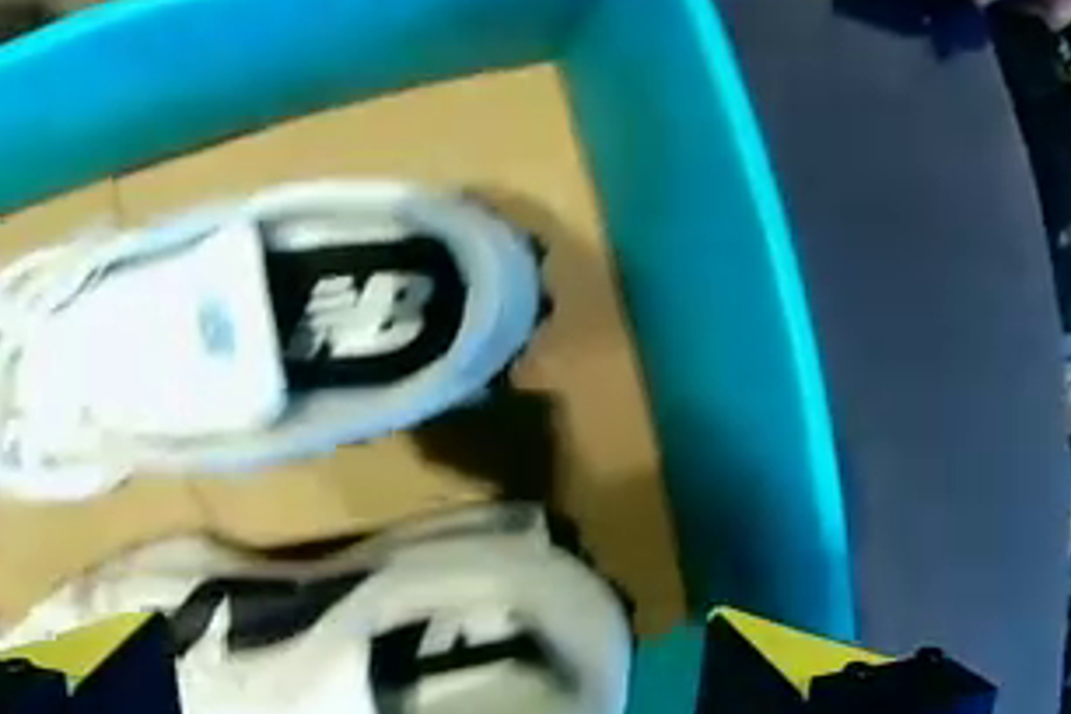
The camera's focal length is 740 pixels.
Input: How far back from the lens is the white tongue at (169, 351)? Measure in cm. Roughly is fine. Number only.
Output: 21
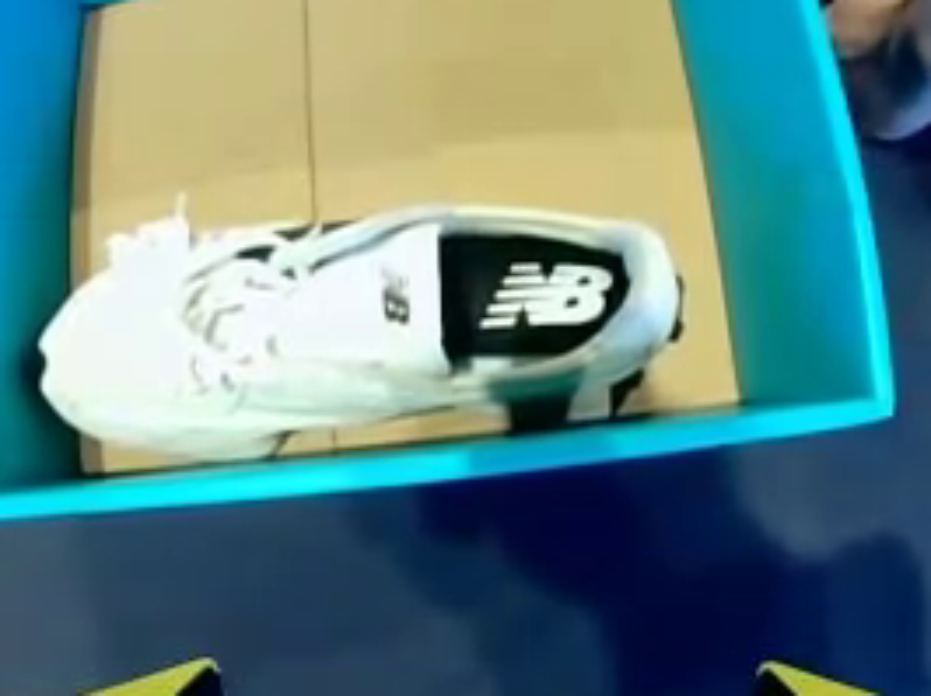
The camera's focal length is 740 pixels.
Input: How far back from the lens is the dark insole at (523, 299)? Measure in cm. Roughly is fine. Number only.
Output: 25
